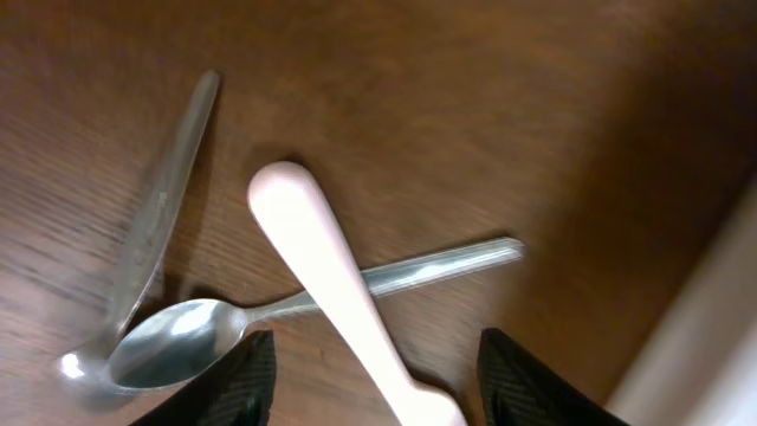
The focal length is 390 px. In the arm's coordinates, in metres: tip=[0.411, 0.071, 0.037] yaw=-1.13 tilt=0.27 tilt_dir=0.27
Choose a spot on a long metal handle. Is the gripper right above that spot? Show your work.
Long metal handle: pixel (403, 276)
Spot straight below the gripper: (371, 284)
Gap right in the image ≈ 0.012 m
Gap up in the image ≈ 0.003 m
Image right, in the arm's axes = (cos(yaw), sin(yaw)) = (cos(-1.13), sin(-1.13)) = (0.427, -0.904)
Image up, in the arm's axes = (-sin(yaw), cos(yaw)) = (0.904, 0.427)
Move = gap right × image right + gap up × image up = 0.012 × (0.427, -0.904) + 0.003 × (0.904, 0.427) = (0.008, -0.010) m
Target = tip + move = (0.411, 0.071) + (0.008, -0.010) = (0.419, 0.061) m
Distance to move = √(0.008² + (-0.010)²) = 0.013 m
Lined up (within 0.02 m)? 0.013 < 0.02, so yes
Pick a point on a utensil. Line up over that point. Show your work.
Utensil: pixel (79, 365)
Spot straight below the gripper: (371, 284)
Gap right in the image ≈ -0.106 m
Gap up in the image ≈ -0.031 m
Image right, in the arm's axes = (cos(yaw), sin(yaw)) = (cos(-1.13), sin(-1.13)) = (0.427, -0.904)
Image up, in the arm's axes = (-sin(yaw), cos(yaw)) = (0.904, 0.427)
Move = gap right × image right + gap up × image up = -0.106 × (0.427, -0.904) + (-0.031) × (0.904, 0.427) = (-0.073, 0.083) m
Target = tip + move = (0.411, 0.071) + (-0.073, 0.083) = (0.338, 0.154) m
Distance to move = √((-0.073)² + 0.083²) = 0.111 m
Lined up before moving (within 0.02 m)? 0.111 ≥ 0.02, so no
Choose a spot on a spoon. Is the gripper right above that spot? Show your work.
Spoon: pixel (290, 208)
Spot straight below the gripper: (371, 284)
Gap right in the image ≈ -0.027 m
Gap up in the image ≈ 0.028 m
Image right, in the arm's axes = (cos(yaw), sin(yaw)) = (cos(-1.13), sin(-1.13)) = (0.427, -0.904)
Image up, in the arm's axes = (-sin(yaw), cos(yaw)) = (0.904, 0.427)
Move = gap right × image right + gap up × image up = -0.027 × (0.427, -0.904) + 0.028 × (0.904, 0.427) = (0.014, 0.036) m
Target = tip + move = (0.411, 0.071) + (0.014, 0.036) = (0.425, 0.107) m
Distance to move = √(0.014² + 0.036²) = 0.039 m
Lined up (within 0.02 m)? 0.039 ≥ 0.02, so no
